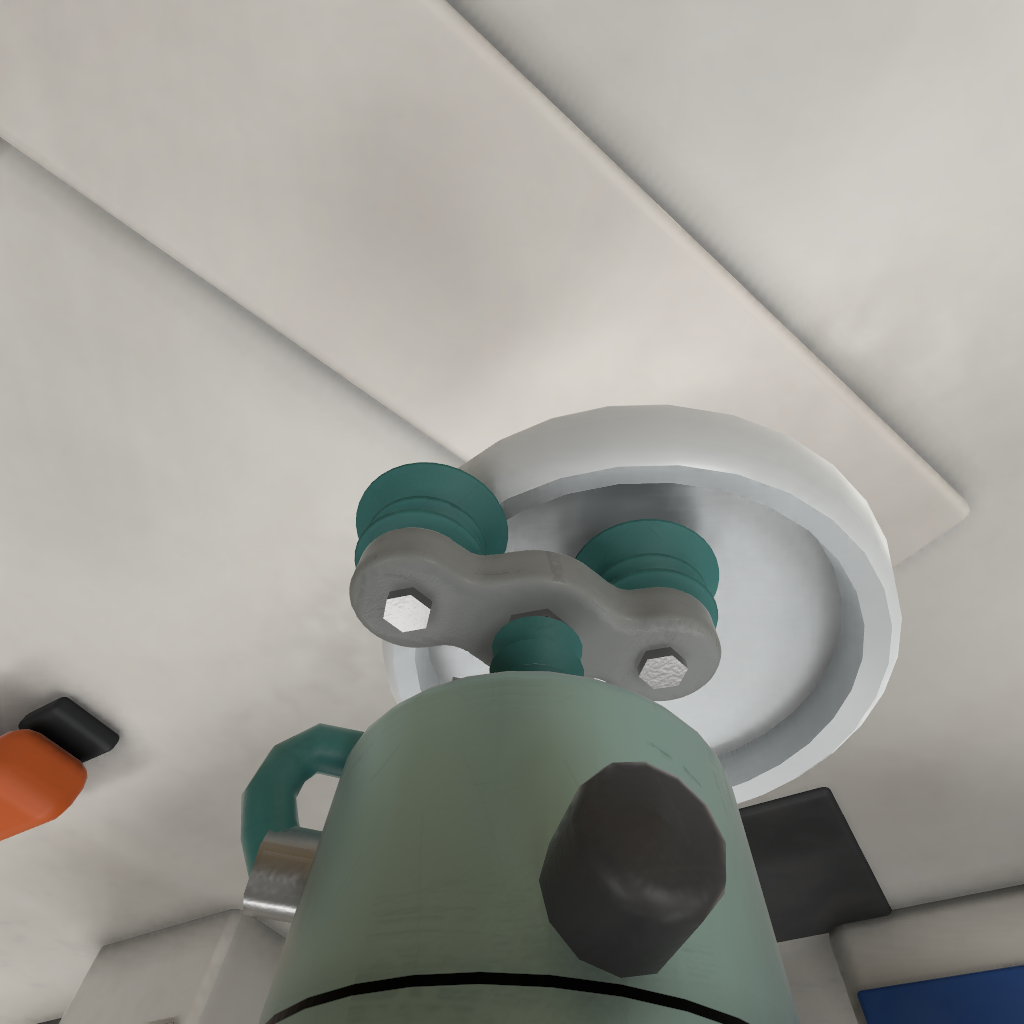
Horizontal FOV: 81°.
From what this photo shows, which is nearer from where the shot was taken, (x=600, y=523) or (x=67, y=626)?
(x=600, y=523)

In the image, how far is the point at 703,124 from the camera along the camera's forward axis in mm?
259

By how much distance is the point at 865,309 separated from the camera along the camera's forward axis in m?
0.295

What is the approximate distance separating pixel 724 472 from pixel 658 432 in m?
0.015

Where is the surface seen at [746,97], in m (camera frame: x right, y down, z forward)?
(0.100, -0.177, 0.253)

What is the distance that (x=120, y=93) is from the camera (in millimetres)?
249

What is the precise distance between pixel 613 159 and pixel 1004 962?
0.714 m

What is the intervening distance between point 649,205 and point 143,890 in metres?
0.812

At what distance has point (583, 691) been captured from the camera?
0.213 feet

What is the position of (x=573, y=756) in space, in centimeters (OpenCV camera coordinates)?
(0.6, 2.4, 5.8)

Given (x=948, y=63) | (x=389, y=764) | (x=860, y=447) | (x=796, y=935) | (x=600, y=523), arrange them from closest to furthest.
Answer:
(x=389, y=764) < (x=600, y=523) < (x=948, y=63) < (x=860, y=447) < (x=796, y=935)

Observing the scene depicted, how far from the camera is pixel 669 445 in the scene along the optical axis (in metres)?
0.117

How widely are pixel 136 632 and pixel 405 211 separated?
0.366m

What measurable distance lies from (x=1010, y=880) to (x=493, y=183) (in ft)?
2.405

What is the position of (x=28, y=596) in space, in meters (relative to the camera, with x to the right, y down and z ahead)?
(-0.348, 0.061, 0.427)

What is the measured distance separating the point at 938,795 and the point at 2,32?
2.449 feet

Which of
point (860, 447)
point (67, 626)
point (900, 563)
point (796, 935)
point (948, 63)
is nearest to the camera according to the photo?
point (948, 63)

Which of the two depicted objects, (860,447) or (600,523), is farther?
(860,447)

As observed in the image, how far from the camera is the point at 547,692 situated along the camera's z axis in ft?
0.211

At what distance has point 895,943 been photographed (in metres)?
0.562

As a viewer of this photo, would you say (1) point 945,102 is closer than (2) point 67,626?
Yes

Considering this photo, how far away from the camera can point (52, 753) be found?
464mm

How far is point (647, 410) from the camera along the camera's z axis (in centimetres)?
12.5
